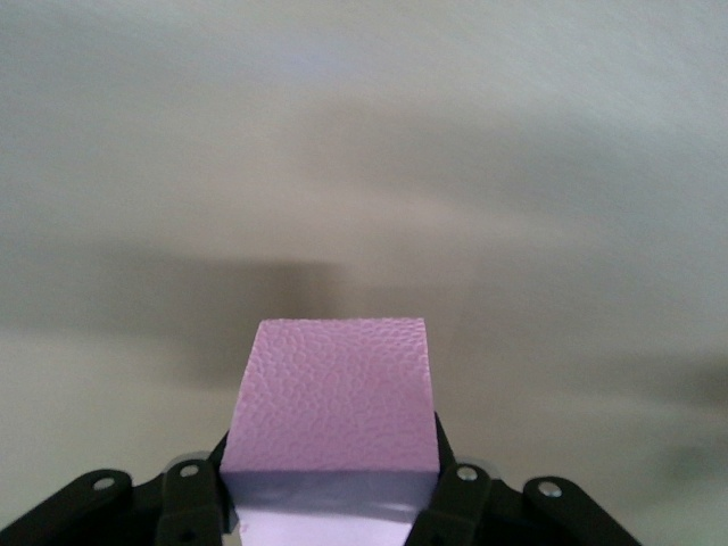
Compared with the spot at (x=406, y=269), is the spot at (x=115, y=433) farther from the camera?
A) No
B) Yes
B

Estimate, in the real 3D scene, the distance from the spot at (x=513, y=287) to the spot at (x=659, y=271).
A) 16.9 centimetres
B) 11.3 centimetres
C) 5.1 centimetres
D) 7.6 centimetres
D

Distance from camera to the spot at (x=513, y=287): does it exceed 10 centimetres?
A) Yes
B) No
A

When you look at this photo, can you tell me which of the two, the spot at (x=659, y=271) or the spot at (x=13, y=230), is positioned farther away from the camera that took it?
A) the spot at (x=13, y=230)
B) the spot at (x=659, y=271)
B

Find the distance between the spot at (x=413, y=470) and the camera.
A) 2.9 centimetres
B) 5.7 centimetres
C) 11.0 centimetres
C

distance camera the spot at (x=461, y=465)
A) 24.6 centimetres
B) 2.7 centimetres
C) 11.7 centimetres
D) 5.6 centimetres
C

